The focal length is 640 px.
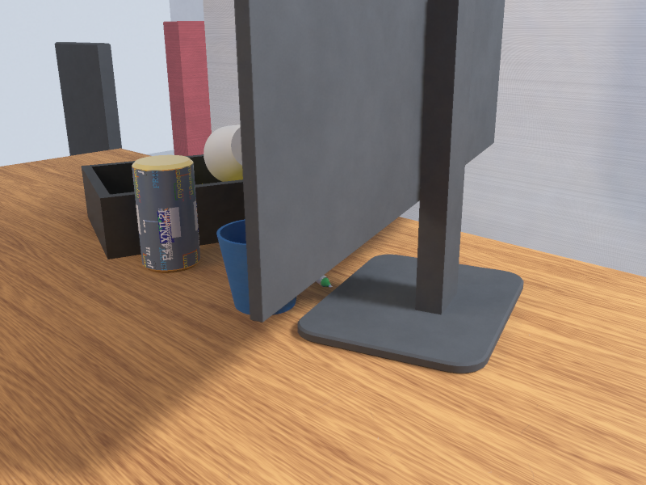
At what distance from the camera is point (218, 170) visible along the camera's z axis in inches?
36.64

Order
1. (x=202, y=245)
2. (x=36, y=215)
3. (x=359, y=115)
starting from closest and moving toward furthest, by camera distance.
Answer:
(x=359, y=115), (x=202, y=245), (x=36, y=215)

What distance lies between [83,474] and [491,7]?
61.8 centimetres

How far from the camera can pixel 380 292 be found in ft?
2.092

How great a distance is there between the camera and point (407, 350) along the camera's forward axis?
524 mm

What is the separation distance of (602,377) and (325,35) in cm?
33.9

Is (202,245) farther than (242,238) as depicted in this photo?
Yes

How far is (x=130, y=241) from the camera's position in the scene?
2.519 ft

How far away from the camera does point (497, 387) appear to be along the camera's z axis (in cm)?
48.8

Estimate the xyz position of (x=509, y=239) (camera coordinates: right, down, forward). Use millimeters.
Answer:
(319, -5, 1098)

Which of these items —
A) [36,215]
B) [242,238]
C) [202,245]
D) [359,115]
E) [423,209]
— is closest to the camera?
[359,115]

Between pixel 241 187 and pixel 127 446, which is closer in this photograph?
pixel 127 446

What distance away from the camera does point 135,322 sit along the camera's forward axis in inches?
23.68

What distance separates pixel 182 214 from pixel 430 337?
311 millimetres

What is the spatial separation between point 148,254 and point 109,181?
255 mm

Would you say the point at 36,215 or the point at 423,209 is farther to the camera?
the point at 36,215

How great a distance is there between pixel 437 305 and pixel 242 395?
203 mm

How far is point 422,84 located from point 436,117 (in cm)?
3.0

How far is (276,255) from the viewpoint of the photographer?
13.54 inches

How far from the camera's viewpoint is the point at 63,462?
0.409 metres

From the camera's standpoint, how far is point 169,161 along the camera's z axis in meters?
0.701

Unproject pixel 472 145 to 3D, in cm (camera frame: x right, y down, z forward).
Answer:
(17.0, -10.9, 72.8)

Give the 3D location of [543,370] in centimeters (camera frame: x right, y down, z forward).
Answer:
(17.6, 10.2, 51.1)
